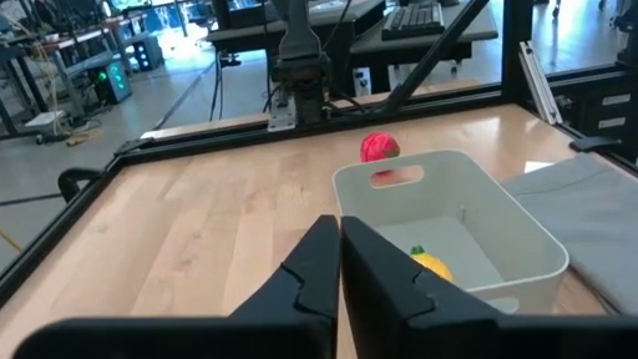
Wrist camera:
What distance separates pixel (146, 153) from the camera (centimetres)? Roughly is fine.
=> 73 cm from the camera.
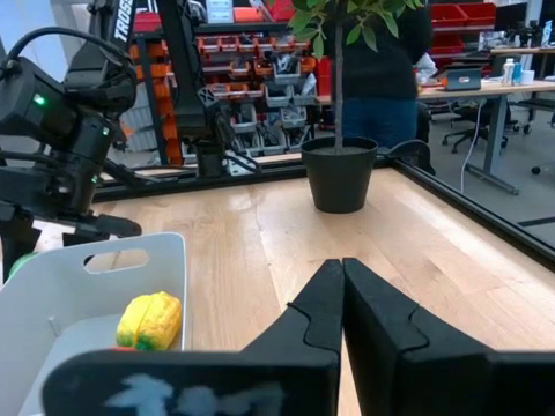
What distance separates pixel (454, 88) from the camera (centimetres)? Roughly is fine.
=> 237 cm from the camera.
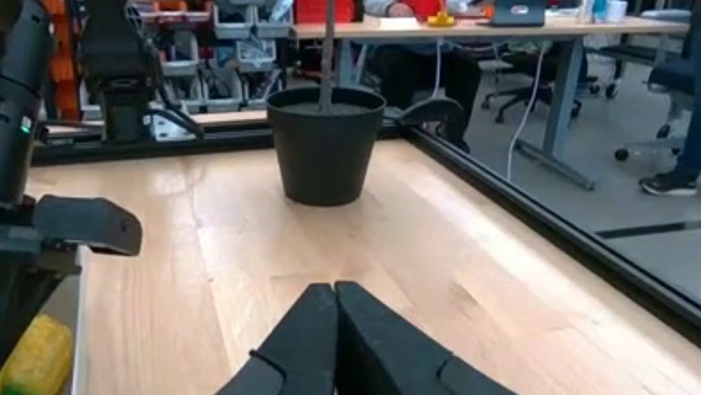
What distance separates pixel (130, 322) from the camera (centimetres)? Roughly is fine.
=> 38 cm from the camera.
